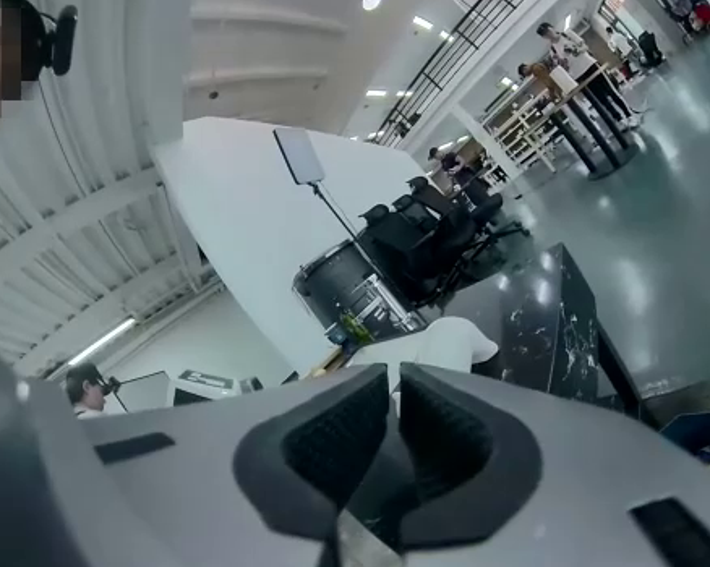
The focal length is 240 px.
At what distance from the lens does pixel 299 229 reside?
2.133 m

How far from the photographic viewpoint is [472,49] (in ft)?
12.021

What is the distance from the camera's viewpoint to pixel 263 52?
4.309 meters

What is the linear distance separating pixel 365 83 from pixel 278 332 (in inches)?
306.45

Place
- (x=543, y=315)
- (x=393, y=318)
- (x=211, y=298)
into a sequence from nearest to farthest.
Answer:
(x=543, y=315) < (x=393, y=318) < (x=211, y=298)

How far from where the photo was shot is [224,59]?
390.8cm

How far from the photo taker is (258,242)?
186.0cm

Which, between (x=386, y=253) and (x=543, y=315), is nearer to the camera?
(x=543, y=315)

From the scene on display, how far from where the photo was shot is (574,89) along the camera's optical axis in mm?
1125

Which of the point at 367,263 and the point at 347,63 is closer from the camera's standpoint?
the point at 367,263

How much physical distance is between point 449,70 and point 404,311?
6655 millimetres

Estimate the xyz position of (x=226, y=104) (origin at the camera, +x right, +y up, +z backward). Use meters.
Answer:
(-3.496, 4.421, -5.018)

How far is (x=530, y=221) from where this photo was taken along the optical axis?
2100mm

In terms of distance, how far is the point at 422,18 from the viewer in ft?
13.911

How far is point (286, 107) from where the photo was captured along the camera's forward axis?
6375mm

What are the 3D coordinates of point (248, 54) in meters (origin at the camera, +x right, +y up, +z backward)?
(-2.754, 5.241, -4.145)

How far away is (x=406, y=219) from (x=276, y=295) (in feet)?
4.572

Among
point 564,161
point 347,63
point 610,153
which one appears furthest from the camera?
point 347,63

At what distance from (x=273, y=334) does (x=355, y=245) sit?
37.96 inches

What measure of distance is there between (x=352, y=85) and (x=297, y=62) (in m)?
1.891

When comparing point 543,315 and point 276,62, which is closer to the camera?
point 543,315

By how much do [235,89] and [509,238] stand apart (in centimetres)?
693.4

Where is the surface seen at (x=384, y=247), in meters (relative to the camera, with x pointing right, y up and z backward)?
(0.257, 0.314, -2.088)
